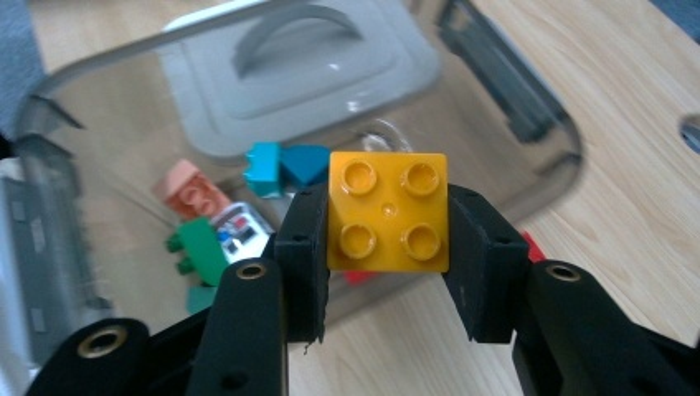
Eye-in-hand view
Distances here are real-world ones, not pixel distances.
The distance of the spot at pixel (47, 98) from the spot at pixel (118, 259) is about 13.6 centimeters.
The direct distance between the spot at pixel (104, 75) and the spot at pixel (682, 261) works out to 41.8 centimeters.
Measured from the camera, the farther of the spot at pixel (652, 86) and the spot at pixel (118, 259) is the spot at pixel (652, 86).
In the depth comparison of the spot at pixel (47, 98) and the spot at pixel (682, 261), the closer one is the spot at pixel (47, 98).
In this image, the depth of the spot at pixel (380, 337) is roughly 25.2 centimeters.
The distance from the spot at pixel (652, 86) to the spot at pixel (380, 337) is 36.1 centimeters.
